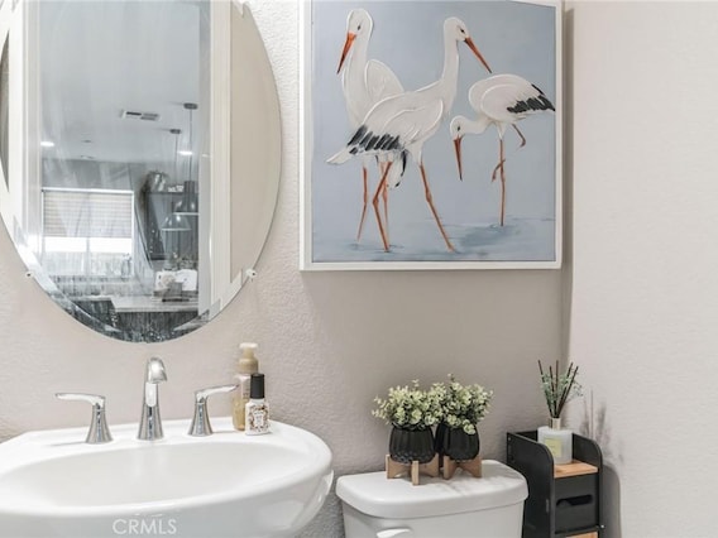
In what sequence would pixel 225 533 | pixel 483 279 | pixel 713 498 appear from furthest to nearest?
pixel 483 279
pixel 713 498
pixel 225 533

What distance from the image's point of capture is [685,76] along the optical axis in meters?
1.49

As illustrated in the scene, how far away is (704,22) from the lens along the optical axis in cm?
145

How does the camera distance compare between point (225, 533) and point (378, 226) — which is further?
point (378, 226)

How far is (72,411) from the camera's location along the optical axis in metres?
1.42

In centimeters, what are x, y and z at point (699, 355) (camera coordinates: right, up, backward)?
(68, -17, -145)

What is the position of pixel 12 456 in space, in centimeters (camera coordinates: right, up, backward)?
(-62, -33, -128)

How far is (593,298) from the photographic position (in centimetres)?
174

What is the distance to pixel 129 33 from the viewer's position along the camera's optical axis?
1.45 meters

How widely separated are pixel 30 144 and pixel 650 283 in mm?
1299

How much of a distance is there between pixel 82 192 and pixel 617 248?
3.82ft

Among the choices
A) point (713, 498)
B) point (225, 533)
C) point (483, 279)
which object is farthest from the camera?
point (483, 279)

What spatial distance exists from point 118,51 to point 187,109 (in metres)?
0.17

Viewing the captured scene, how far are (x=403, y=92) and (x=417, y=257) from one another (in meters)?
0.37

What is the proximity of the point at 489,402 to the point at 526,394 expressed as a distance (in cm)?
11

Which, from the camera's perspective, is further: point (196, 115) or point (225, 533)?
point (196, 115)

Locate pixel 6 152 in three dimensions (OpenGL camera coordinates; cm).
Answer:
(-67, 22, -136)

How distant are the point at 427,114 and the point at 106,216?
2.44 feet

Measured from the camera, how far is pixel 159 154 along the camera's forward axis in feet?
4.82

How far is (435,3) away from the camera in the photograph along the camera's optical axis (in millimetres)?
1679

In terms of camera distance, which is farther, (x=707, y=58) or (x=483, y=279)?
(x=483, y=279)

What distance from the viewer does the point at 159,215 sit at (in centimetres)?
147

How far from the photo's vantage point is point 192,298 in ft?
4.91
